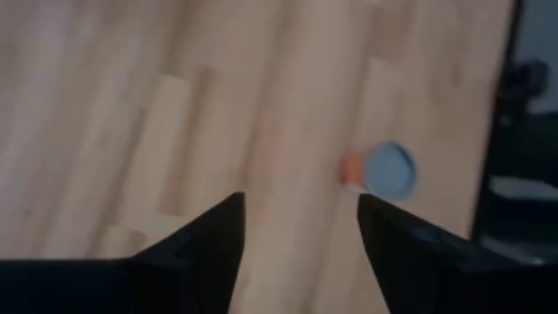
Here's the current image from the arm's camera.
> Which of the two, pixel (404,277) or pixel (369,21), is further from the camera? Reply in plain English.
Of the two, pixel (404,277) and pixel (369,21), the farther is pixel (369,21).
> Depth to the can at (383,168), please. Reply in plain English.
The camera is separated from the can at (383,168) by 31.1cm.
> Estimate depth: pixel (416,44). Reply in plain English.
By my estimate, pixel (416,44) is 41.3cm from the camera.
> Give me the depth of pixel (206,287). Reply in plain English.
Looking through the camera, pixel (206,287) is about 6.6cm away.
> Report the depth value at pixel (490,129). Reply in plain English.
In this image, the depth of pixel (490,129) is roughly 41.5cm.
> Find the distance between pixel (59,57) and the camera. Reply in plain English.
The z-distance from the camera to pixel (59,57) is 36.4cm.
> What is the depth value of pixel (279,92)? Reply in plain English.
Pixel (279,92) is at a depth of 38.9cm.
